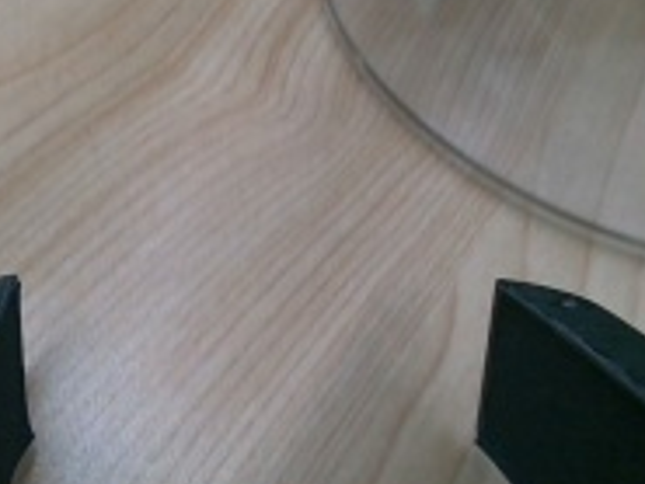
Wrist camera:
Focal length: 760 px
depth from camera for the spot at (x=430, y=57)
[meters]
0.155 m

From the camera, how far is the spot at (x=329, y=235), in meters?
0.128 m

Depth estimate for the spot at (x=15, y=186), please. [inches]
4.8 in

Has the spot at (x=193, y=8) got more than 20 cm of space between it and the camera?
No

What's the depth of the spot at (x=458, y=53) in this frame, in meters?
0.157 m

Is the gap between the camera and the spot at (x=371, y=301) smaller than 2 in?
No

